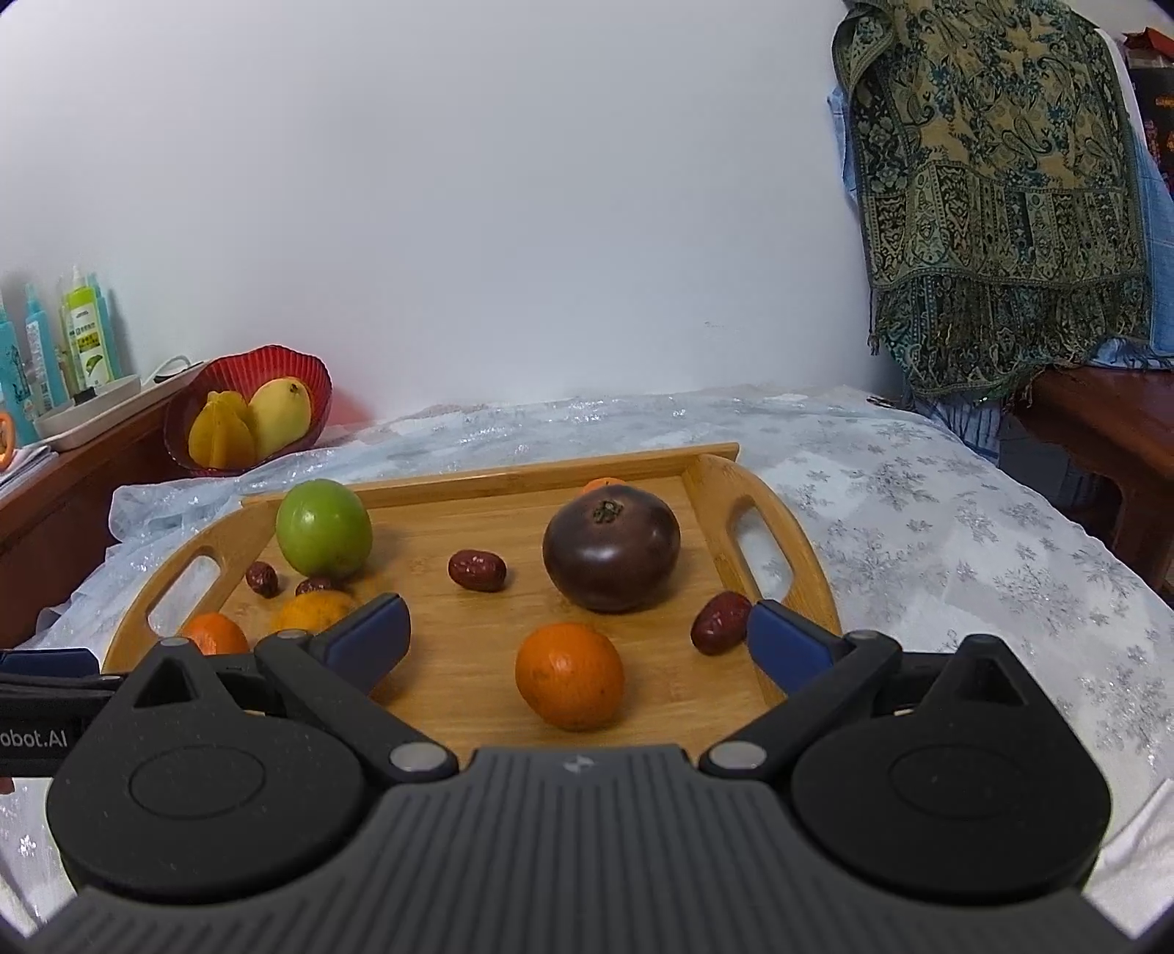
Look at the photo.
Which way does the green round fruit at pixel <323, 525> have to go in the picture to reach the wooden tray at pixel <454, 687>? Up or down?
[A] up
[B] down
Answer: B
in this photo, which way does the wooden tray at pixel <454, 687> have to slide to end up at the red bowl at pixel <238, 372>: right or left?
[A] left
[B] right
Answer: A
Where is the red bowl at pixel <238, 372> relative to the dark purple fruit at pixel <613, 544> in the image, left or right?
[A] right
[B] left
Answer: B
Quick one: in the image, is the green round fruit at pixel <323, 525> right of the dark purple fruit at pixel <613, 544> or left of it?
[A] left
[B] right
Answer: A
